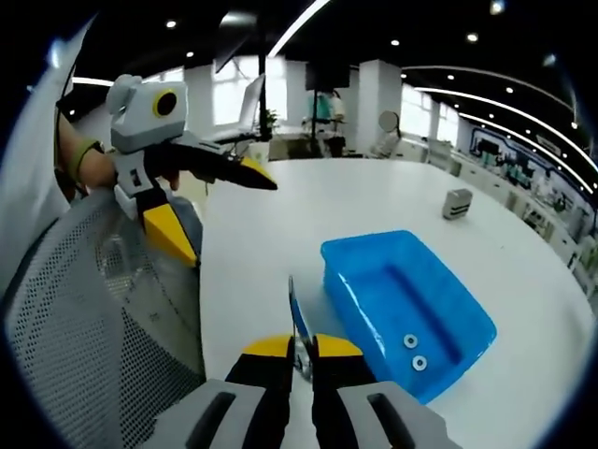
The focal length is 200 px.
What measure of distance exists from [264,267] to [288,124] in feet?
14.66

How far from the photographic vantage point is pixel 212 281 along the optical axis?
217 millimetres

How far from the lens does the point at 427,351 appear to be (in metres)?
0.14

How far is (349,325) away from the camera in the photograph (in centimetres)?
15.6

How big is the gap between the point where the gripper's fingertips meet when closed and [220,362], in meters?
0.09

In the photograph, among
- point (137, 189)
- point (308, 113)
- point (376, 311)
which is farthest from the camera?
point (308, 113)

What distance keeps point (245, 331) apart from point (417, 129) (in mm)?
6123

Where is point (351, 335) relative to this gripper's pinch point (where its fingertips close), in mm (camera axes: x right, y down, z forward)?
(40, 21, 29)

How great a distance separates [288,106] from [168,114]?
14.818ft

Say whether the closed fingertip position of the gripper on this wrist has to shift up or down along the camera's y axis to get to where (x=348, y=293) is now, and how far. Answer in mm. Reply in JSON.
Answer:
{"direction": "up", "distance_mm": 20}

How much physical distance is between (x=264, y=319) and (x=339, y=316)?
7.3 centimetres

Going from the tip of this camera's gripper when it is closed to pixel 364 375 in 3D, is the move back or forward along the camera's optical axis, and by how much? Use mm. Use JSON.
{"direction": "back", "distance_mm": 65}

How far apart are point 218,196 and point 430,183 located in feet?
2.28

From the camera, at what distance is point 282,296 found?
205 millimetres

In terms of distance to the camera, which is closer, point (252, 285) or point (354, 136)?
point (252, 285)

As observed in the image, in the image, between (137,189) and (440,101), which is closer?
(137,189)

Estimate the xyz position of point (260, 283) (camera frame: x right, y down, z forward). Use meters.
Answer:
(-0.047, 0.050, 0.218)

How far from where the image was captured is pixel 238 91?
3074 millimetres

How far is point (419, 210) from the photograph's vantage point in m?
0.40

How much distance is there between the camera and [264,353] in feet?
0.25

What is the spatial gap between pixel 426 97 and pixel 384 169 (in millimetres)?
5881

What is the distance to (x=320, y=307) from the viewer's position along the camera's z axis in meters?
0.19

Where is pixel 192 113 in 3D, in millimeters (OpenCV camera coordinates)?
(-2238, -2609, 3004)

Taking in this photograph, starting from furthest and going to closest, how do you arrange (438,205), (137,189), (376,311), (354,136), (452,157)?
(354,136)
(452,157)
(438,205)
(376,311)
(137,189)

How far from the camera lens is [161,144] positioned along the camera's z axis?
0.14 meters

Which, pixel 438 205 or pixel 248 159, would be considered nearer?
pixel 248 159

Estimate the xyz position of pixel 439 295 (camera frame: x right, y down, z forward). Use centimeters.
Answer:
(14.7, 5.8, 16.7)
